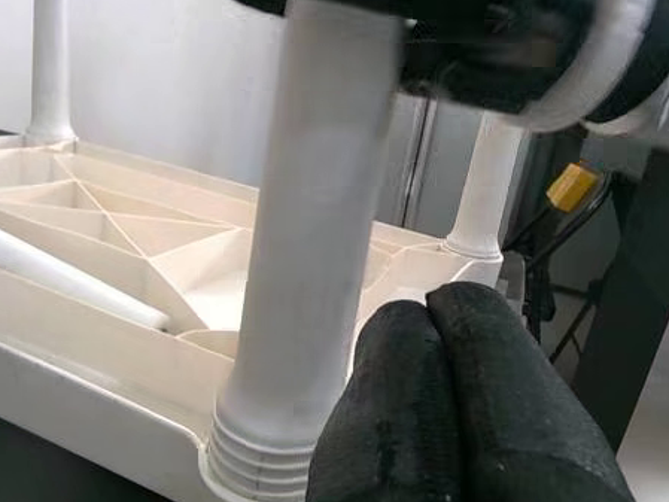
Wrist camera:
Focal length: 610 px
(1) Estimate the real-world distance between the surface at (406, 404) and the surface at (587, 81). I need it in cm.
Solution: 14.7 cm
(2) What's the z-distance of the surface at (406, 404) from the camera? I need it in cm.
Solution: 6.5 cm
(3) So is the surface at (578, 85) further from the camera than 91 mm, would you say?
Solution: yes
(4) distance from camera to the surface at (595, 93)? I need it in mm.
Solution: 180 mm
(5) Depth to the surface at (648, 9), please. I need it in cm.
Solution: 16.7 cm
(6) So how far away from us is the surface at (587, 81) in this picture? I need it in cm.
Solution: 17.7 cm
